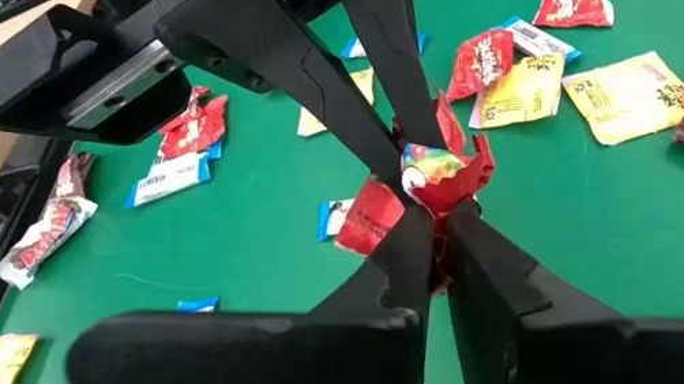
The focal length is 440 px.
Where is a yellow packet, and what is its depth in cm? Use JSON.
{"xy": [631, 96], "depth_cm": 33.3}
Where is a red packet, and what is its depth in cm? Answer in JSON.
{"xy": [577, 6], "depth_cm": 42.6}
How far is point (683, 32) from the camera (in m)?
0.367
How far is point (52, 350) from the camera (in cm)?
36.3
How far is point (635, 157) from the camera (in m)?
0.307
